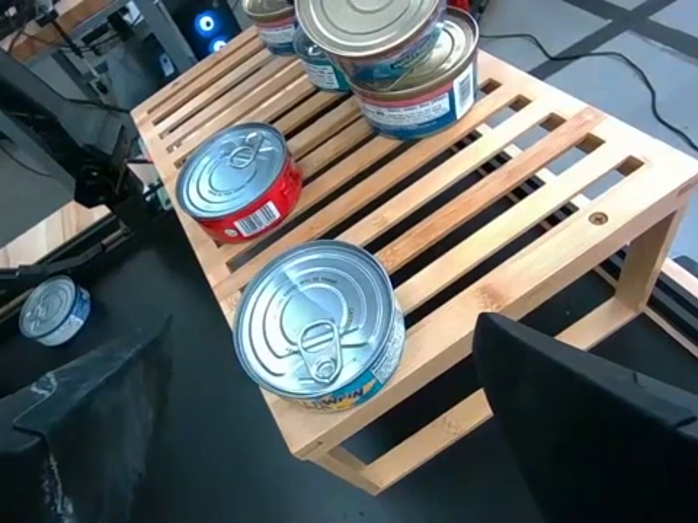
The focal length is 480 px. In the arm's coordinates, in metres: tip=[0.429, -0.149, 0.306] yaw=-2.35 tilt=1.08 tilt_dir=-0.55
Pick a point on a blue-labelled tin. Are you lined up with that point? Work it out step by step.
Blue-labelled tin: at (415, 103)
Going straight down, the gripper lands at: (437, 479)
Offset right in the picture ~ 0.034 m (as if seen from straight overhead; perspective puts the point's pixel left of the landing spot)
Offset up in the picture ~ 0.201 m
Picture right, in the arm's axes = (cos(yaw), sin(yaw)) = (cos(-2.35), sin(-2.35)) = (-0.703, -0.711)
Picture up, in the arm's axes = (-sin(yaw), cos(yaw)) = (0.711, -0.703)
Move = offset right * picture right + offset up * picture up = 0.034 * (-0.703, -0.711) + 0.201 * (0.711, -0.703) = (0.119, -0.165) m
Target = tip + move = (0.429, -0.149) + (0.119, -0.165) = (0.548, -0.314) m
Distance to move = sqrt(0.119**2 + (-0.165)**2) = 0.203 m
Lined up (within 0.02 m)? 0.203 >= 0.02, so no
